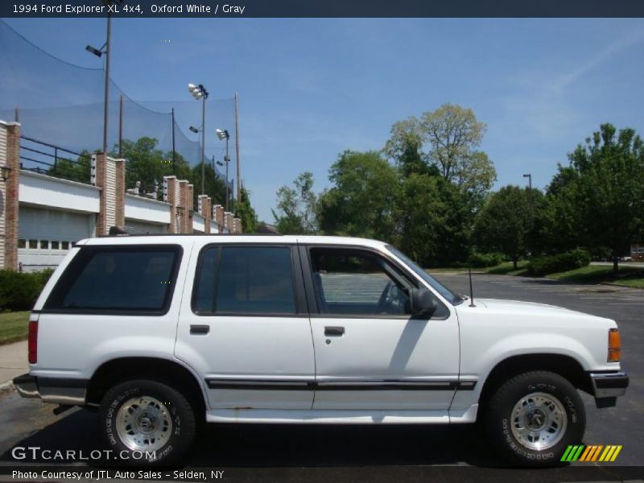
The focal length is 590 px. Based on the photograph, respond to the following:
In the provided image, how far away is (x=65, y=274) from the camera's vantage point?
5.01m

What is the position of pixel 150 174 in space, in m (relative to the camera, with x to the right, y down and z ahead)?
(-18.86, -7.41, 64.50)

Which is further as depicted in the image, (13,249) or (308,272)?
(13,249)

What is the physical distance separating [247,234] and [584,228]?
106 ft

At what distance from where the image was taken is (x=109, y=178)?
79.4 feet

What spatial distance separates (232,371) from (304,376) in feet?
1.92

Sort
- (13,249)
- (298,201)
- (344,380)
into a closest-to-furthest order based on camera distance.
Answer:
(344,380)
(13,249)
(298,201)

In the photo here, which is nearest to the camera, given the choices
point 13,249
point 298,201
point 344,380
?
point 344,380

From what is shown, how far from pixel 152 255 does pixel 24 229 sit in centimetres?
1636

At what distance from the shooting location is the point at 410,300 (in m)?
4.77

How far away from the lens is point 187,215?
3472 centimetres

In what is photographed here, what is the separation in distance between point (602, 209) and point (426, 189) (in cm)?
2708

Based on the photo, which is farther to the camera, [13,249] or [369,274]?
[13,249]

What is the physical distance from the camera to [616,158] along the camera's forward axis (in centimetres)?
3306

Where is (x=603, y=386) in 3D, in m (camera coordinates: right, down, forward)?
(2.30, 1.19, 4.78)

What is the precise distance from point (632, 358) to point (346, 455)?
261 inches

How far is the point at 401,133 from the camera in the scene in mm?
71500

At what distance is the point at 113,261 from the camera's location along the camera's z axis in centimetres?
507

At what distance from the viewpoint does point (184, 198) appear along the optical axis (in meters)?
34.3

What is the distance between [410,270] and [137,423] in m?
2.60

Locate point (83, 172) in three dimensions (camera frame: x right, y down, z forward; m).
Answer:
(-9.81, -2.83, 24.05)

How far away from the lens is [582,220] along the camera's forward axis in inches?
1312

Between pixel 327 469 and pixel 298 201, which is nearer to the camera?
pixel 327 469
